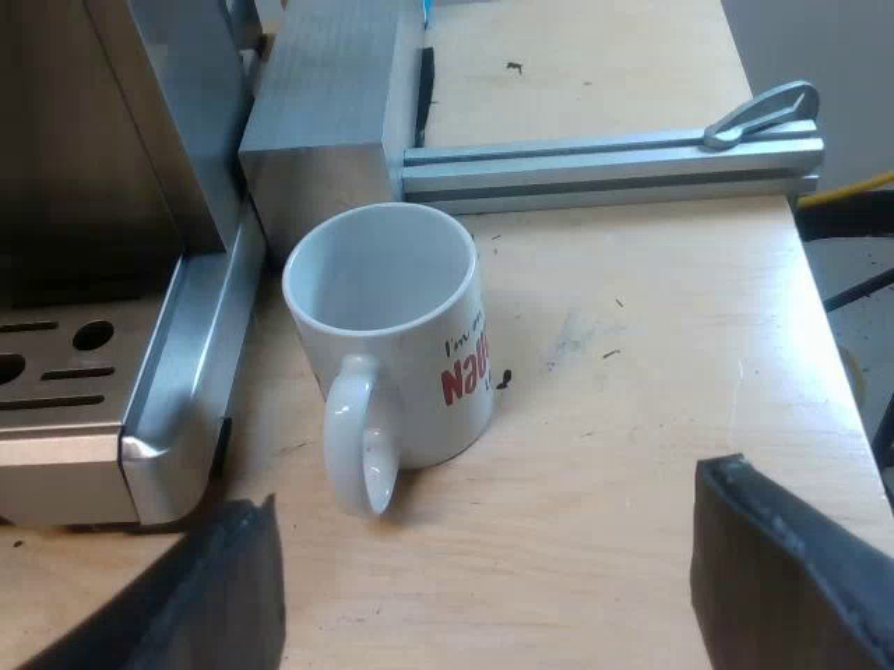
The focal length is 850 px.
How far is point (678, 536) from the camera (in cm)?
36.1
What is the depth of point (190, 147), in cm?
40.1
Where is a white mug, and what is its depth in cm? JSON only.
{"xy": [393, 351], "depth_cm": 33.3}
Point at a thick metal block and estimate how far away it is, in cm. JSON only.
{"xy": [316, 99], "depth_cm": 47.1}
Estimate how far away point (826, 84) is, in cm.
130.0
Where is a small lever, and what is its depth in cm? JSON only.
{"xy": [761, 113], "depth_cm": 48.5}
